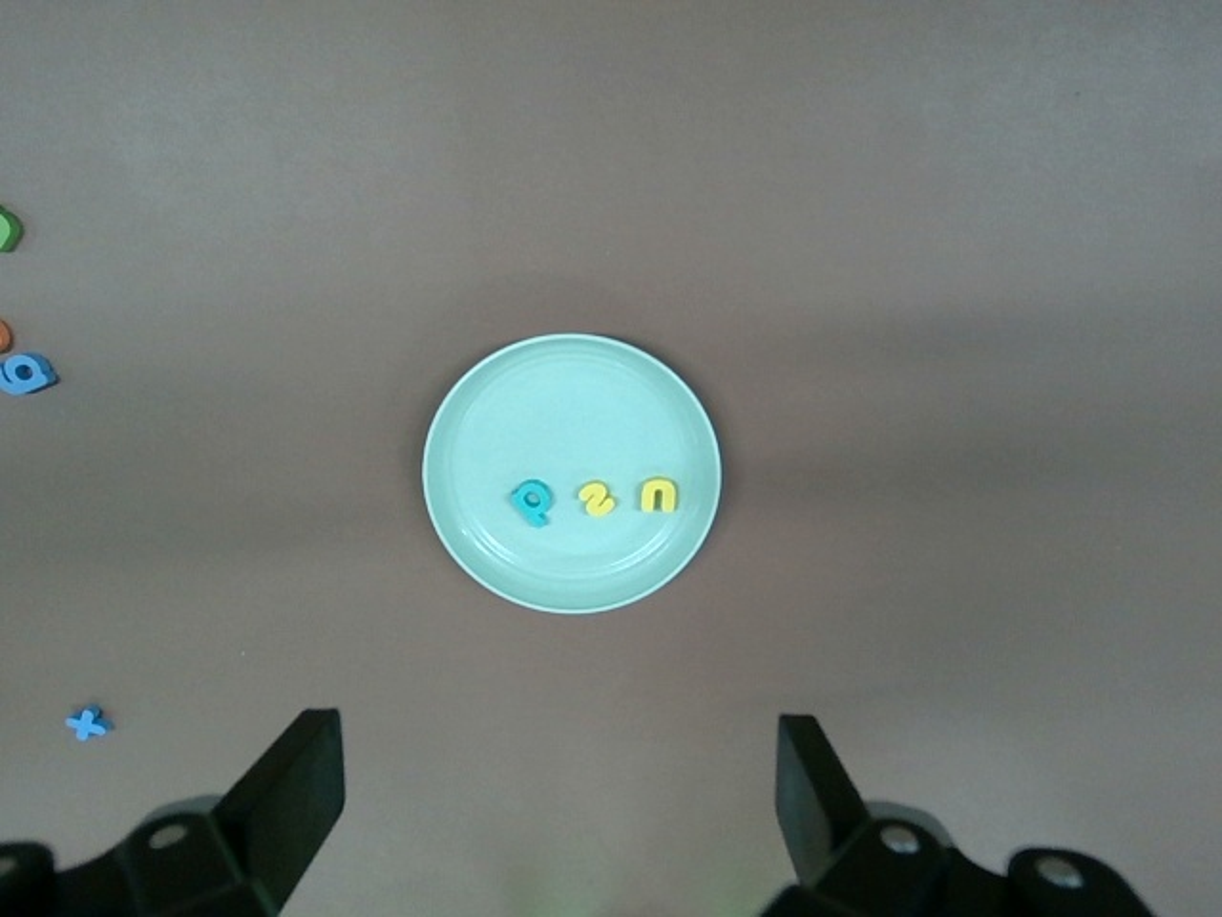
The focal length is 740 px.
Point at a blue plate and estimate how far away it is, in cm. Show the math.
Location: (575, 463)
Opposite edges: (422, 473), (720, 473)
Apparent size = 720 - 422 = 298 px
Actual size ~ 19.9 cm
Depth = focal length * actual size / apparent size = 740 * 19.9 / 298 = 49.4 cm
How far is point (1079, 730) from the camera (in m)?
0.591
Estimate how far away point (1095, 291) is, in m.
0.481
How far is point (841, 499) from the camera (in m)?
0.526
